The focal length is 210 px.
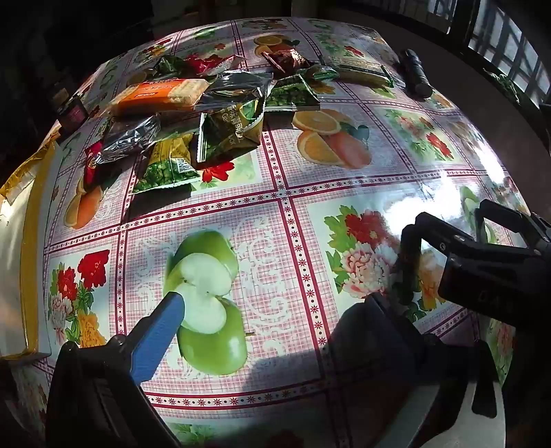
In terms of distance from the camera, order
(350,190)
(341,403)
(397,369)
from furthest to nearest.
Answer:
(350,190)
(341,403)
(397,369)

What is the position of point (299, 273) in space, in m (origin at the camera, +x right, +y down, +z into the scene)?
(0.015, 0.024, 0.122)

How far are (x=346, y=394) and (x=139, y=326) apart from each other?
0.367ft

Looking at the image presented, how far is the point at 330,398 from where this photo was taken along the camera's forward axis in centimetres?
8.7

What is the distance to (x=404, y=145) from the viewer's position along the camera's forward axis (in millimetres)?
175

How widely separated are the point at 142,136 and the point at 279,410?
0.796ft

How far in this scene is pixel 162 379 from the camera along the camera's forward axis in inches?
3.52

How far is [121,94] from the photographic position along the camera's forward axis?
0.156m

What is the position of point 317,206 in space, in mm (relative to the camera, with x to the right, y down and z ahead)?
(29, -17, 142)

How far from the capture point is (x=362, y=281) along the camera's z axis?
4.65 inches

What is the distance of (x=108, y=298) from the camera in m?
0.110

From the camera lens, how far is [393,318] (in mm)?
78

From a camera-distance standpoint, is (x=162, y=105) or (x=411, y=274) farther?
(x=162, y=105)

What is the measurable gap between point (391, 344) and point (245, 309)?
0.078 m

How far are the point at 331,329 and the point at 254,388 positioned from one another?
54 mm

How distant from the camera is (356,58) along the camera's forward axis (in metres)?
0.254

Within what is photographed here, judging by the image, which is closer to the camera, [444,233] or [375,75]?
[444,233]

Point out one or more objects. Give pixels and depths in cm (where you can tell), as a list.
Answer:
- small dark packet [71,112]
- yellow cardboard box [24,214]
- glossy flower-print counter [310,193]: 14.7 cm
